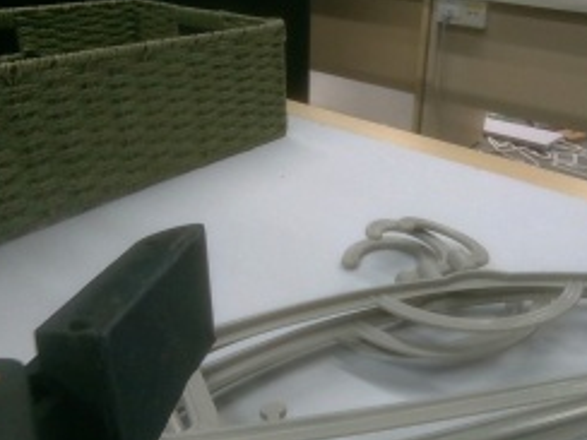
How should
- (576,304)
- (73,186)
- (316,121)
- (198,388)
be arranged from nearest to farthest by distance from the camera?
(198,388), (576,304), (73,186), (316,121)

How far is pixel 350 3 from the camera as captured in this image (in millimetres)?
1991

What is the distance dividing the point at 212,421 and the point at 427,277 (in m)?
0.17

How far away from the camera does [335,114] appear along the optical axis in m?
0.68

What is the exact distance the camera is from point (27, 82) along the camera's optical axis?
0.38 meters

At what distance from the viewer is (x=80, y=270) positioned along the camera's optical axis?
37.3 cm

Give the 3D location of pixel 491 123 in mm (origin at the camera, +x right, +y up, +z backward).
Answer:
(972, 472, -2455)

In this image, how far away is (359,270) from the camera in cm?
36.0

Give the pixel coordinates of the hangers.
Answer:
(419, 325)

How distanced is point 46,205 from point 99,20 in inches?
13.01

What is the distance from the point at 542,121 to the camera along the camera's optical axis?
168.9cm

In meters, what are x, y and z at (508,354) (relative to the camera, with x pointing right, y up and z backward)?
(0.122, -0.076, -0.283)

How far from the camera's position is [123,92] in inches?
17.16

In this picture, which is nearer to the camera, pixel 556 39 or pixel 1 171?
pixel 1 171

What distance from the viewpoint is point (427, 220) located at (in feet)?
1.32

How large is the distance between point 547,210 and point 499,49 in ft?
4.74

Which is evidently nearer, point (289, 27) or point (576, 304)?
point (576, 304)

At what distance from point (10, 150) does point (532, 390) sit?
1.210 ft
